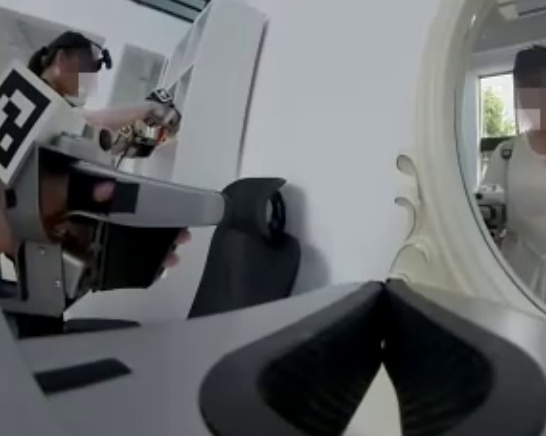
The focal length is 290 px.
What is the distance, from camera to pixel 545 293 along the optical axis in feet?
0.783

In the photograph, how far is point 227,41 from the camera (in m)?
1.132

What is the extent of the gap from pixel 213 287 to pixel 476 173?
82.3 centimetres

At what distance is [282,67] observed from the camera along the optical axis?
98.4 centimetres

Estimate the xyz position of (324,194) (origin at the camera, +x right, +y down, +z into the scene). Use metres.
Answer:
(0.122, -0.056, 0.707)

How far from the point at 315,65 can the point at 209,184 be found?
24.32 inches

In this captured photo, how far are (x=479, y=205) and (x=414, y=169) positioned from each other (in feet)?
0.342

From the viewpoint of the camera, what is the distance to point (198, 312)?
98.4 centimetres

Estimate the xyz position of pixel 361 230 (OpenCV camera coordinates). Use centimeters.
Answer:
(17.7, 3.0, 59.2)

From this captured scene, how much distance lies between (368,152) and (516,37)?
1.196 ft

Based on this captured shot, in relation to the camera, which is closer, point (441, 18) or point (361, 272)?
point (441, 18)

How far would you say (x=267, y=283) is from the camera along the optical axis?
2.376ft

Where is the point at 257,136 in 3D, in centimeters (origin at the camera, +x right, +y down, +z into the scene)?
(-6.6, -29.7, 109.3)

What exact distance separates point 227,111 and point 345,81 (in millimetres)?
653

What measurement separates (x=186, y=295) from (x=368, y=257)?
0.814 m

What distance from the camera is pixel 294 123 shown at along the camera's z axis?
86.7cm

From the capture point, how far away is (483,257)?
28.1 cm

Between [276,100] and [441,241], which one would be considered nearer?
[441,241]

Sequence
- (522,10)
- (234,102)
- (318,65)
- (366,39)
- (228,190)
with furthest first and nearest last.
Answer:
(234,102) → (228,190) → (318,65) → (366,39) → (522,10)

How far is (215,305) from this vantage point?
0.909 meters

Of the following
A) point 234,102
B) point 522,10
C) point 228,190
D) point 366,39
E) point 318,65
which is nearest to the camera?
point 522,10

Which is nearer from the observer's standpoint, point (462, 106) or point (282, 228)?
point (462, 106)

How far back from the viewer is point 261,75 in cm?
115.5
